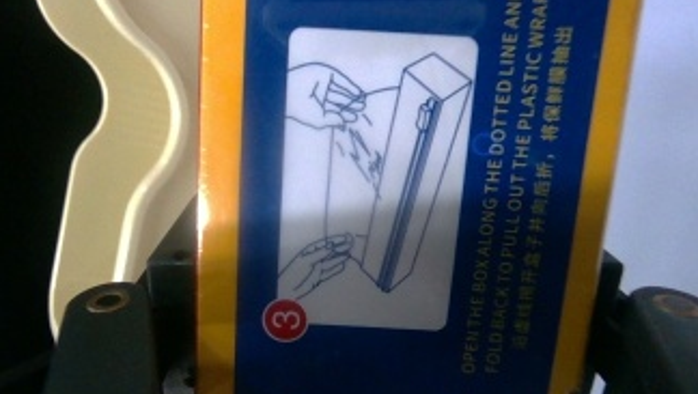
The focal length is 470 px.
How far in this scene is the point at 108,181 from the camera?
14.63 inches

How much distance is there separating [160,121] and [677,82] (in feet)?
1.15

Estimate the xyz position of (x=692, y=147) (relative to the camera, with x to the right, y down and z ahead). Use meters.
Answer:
(0.141, -0.020, 0.203)

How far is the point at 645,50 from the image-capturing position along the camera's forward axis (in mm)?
218

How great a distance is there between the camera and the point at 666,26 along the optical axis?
21.3cm

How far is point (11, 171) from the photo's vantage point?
846 millimetres

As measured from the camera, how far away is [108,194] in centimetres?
37.2

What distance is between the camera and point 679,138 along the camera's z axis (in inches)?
8.12

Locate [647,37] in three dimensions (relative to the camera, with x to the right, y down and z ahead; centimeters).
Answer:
(13.3, -7.1, 21.8)

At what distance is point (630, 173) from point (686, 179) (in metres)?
0.02

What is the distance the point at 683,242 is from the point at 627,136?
0.05 meters

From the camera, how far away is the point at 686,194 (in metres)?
0.20

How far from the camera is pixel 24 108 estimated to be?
851mm

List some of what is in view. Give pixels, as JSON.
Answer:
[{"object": "box", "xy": [419, 186]}]
